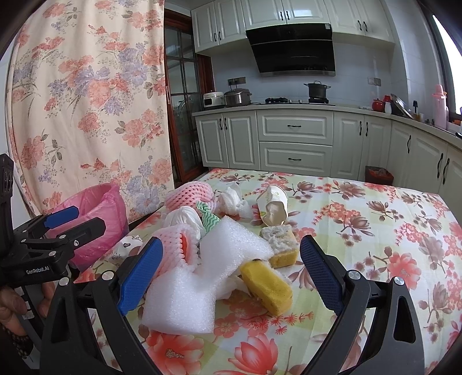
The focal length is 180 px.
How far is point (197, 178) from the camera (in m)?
2.22
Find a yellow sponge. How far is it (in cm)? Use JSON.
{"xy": [262, 280], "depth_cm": 16.1}
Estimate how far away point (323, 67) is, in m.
1.40
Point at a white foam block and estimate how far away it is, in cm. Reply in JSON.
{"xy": [180, 303], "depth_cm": 12.6}
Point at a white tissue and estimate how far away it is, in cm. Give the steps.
Position in the image: (231, 203)
Opposite edges: (222, 211), (244, 199)
Size in pixels = sqrt((244 - 222)**2 + (211 - 199)**2) = 25 px
Real size ~ 5.0 cm
Distance from the camera = focal length * real size / size in pixels = 180 * 5.0 / 25 = 36.0 cm
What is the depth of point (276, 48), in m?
1.43
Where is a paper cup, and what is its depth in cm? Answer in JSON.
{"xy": [271, 202], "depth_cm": 29.9}
